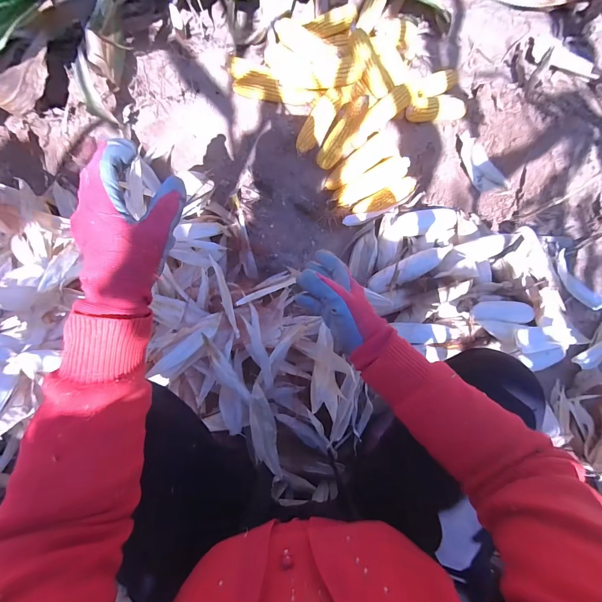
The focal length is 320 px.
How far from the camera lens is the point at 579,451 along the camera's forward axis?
739mm

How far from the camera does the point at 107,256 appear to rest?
251 millimetres

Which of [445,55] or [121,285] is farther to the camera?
[445,55]

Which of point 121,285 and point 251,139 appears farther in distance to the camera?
point 251,139

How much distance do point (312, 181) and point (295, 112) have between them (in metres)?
0.194

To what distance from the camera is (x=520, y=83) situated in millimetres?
968

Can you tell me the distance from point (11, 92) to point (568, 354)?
140.6 centimetres

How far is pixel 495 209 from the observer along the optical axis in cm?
89.0

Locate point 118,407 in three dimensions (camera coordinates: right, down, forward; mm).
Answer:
(-153, 89, 265)

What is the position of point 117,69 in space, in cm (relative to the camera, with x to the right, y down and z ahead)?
(-46.6, -58.8, 80.3)

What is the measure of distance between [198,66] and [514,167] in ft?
2.902

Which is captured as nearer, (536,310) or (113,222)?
(113,222)

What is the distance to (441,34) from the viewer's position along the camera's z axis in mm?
1025

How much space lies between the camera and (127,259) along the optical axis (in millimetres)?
255

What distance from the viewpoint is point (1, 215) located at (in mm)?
670

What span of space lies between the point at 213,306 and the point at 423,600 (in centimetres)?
59.6

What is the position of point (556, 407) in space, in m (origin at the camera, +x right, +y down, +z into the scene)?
(0.583, 0.243, 0.724)

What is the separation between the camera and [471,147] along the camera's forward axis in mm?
885

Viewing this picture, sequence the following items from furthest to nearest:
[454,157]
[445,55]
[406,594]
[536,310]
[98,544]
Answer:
[445,55]
[454,157]
[536,310]
[98,544]
[406,594]

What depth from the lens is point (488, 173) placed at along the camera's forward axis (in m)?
0.892

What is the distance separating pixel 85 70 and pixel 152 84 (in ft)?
0.640

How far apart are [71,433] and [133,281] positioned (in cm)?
12.8

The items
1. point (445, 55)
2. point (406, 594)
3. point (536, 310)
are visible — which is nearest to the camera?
point (406, 594)
